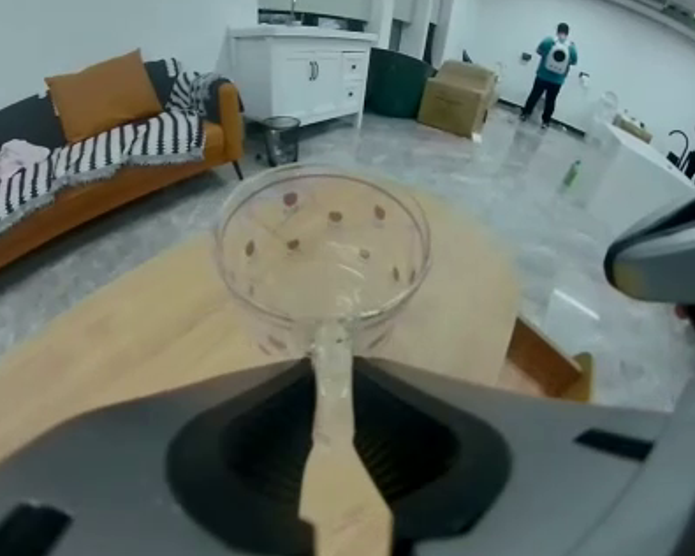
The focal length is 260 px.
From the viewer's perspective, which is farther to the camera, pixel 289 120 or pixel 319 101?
pixel 319 101

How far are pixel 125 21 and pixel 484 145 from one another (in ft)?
9.706

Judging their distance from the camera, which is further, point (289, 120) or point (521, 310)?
point (289, 120)

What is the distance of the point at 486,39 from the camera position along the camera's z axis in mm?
3536

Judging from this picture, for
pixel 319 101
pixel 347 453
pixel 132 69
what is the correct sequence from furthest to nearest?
pixel 319 101, pixel 132 69, pixel 347 453

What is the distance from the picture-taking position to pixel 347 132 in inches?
78.79

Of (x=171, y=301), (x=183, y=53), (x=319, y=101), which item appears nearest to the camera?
(x=171, y=301)

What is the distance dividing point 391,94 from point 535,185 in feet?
5.306

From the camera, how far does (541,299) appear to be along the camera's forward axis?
101.7 cm

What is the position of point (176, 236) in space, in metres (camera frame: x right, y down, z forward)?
(-0.749, -0.160, 1.030)

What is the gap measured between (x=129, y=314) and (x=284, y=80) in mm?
1584

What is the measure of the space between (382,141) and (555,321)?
1.713 metres

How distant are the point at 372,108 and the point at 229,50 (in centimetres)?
169.3

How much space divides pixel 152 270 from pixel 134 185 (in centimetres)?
84.8

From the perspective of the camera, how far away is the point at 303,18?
1.635 metres

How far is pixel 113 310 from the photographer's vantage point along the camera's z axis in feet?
1.000

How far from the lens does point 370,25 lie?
7.026ft

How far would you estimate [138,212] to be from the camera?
3.590 ft

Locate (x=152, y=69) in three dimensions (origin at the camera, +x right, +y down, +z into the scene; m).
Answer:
(-1.089, -1.112, 0.965)

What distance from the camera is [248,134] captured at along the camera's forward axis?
1781mm

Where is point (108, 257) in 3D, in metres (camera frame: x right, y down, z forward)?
(-1.014, -0.045, 0.893)

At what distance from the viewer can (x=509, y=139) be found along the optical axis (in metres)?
2.488

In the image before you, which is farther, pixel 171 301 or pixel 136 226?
pixel 136 226
